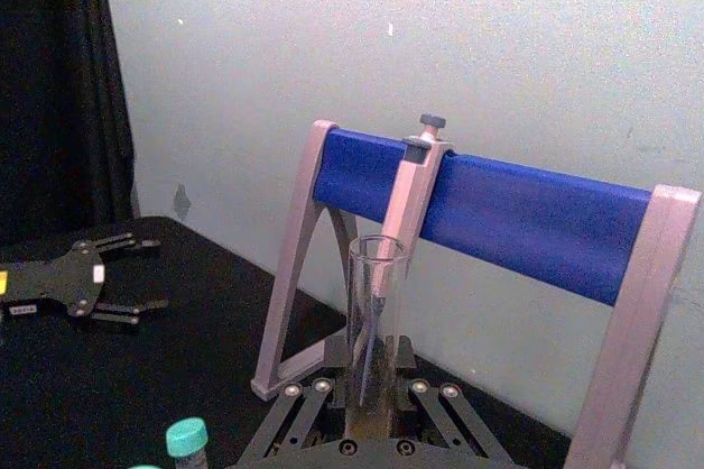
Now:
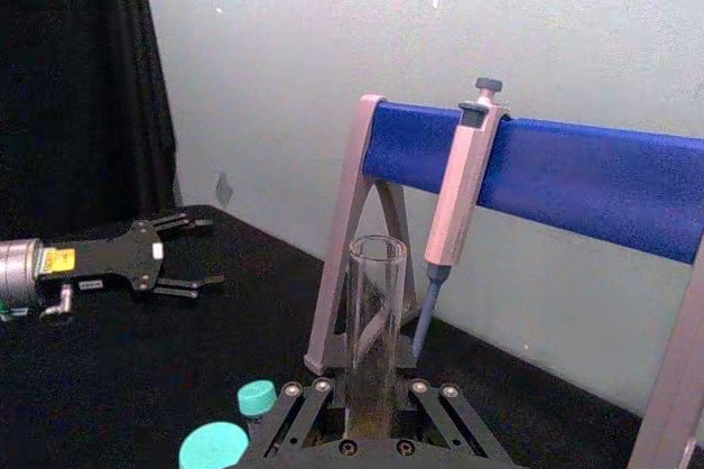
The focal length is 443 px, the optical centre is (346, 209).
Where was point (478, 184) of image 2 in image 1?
[421, 216]
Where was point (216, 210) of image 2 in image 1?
[174, 222]
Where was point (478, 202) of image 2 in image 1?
[420, 234]
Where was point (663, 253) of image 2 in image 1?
[587, 294]
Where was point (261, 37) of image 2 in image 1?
[222, 52]
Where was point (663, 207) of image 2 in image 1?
[588, 250]
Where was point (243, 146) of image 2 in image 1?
[201, 160]
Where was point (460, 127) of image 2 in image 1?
[403, 161]
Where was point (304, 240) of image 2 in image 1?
[259, 258]
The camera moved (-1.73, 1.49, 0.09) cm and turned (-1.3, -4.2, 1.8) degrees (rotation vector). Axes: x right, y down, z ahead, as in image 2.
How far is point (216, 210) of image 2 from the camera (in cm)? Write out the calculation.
Same point in image 1: (174, 222)
Lens distortion: small
Without the rotation = (174, 222) rotated by (1.3, 4.2, -1.8) degrees = (211, 216)
Shift in y = 216 − 210 = 6 px, too small to triangulate
Depth ≈ 90.4 cm
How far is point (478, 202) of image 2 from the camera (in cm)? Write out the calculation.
Same point in image 1: (420, 234)
Lens distortion: small
Without the rotation = (420, 234) rotated by (1.3, 4.2, -1.8) degrees = (454, 221)
Shift in x = 454 − 478 = -24 px
Pixels from centre = 454 − 346 = 108 px
Depth = (focal length × move right − pixels from centre × move ahead) ÷ shift = (443 × (-1.73) − 108 × 0.09) ÷ (-24) = (-766.39 − 9.72) ÷ (-24) = -776.11 ÷ (-24) = 32.3 cm
